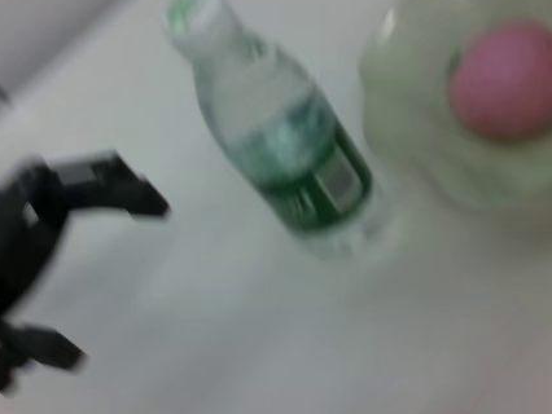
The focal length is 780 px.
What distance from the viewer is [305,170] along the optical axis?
0.392 m

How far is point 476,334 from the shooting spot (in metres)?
0.385

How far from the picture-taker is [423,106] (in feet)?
1.504

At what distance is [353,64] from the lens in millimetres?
553

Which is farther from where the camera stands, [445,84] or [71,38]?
[71,38]

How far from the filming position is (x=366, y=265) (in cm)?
44.0

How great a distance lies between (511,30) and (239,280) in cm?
20.9

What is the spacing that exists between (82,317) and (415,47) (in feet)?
0.907

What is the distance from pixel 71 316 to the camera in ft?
1.729

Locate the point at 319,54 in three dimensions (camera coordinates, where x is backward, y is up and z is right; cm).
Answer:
(-57.7, 11.2, 3.2)

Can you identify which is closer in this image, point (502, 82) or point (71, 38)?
point (502, 82)

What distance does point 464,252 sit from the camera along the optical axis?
1.366 feet

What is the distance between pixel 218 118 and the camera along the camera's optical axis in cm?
37.4

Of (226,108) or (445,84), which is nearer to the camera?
(226,108)

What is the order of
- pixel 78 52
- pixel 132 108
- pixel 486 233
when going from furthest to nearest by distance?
pixel 78 52 → pixel 132 108 → pixel 486 233

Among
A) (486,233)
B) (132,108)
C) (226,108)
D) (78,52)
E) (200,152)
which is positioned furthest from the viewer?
(78,52)

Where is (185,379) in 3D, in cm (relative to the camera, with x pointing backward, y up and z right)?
(-45.0, -9.9, -5.1)

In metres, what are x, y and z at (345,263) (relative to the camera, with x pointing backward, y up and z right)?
(-0.448, -0.032, 0.039)

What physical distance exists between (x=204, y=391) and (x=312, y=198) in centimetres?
12.7

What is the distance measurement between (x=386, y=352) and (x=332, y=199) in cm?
8.2

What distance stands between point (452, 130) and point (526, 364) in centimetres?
14.5

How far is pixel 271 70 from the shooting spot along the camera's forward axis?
1.190ft

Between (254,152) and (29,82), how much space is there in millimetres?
512
